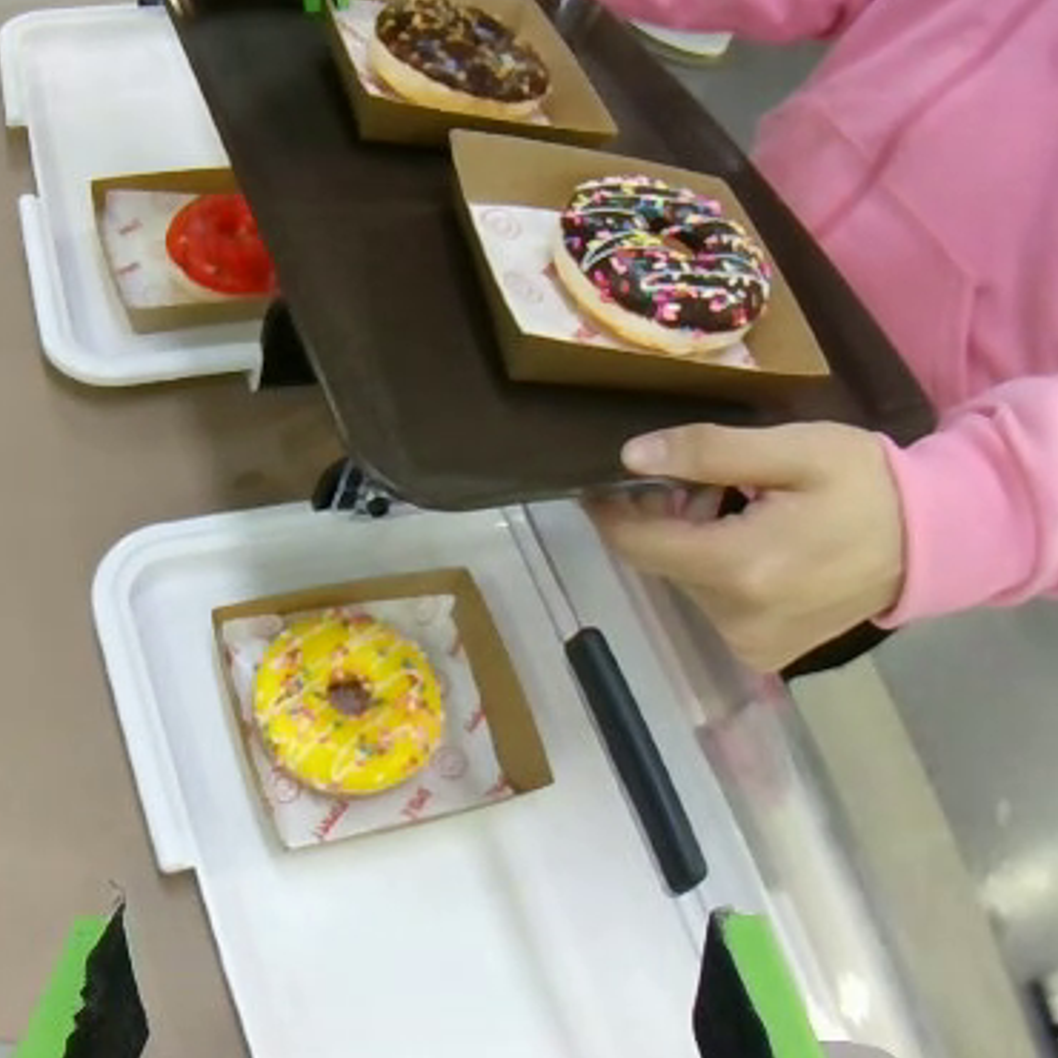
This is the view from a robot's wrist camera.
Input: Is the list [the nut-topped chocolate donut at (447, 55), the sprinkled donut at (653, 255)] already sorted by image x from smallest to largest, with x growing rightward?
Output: yes
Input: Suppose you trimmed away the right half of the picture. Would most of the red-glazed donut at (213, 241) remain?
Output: yes
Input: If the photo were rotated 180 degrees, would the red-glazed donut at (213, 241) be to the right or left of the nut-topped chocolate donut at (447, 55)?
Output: right
